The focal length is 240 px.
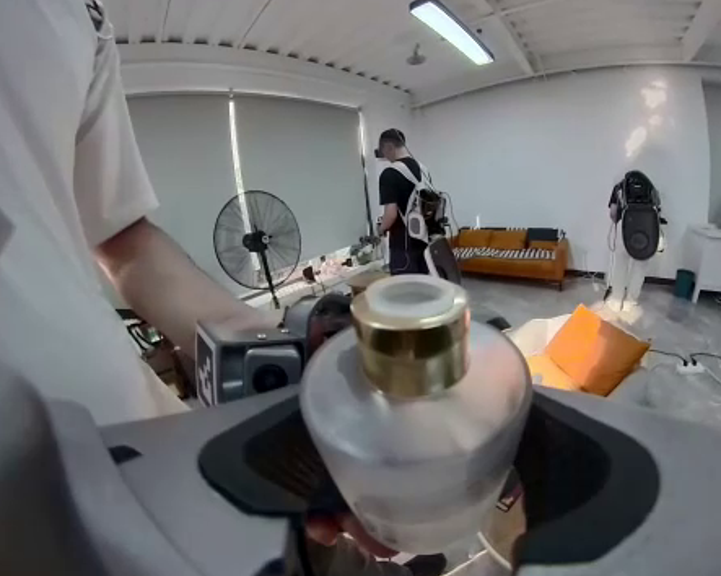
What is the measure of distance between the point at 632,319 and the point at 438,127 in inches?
154.14

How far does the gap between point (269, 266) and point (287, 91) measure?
81.54 inches

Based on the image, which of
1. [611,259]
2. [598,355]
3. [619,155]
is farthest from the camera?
[611,259]

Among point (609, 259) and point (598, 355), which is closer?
point (598, 355)

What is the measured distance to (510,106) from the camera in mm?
2494

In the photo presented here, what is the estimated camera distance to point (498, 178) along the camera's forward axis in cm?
304.2

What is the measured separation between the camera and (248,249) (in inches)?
85.10

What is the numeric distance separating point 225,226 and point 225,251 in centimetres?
20.3

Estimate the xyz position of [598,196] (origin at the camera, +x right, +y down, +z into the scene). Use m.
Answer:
(2.937, -1.138, 2.053)

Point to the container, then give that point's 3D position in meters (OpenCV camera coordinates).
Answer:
[410, 394], at (0.013, 0.030, 0.066)

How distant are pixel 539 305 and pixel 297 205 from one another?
3.128 meters

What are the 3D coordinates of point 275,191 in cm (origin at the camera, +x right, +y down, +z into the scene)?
(-103.1, -111.4, 280.4)

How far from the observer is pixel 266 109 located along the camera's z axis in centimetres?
244.6

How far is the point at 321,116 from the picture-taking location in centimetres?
289.2

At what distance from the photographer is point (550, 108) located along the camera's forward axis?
208.9 centimetres

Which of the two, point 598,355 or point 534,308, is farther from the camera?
point 534,308

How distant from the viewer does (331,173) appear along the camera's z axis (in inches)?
126.45

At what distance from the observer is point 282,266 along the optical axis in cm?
236.4
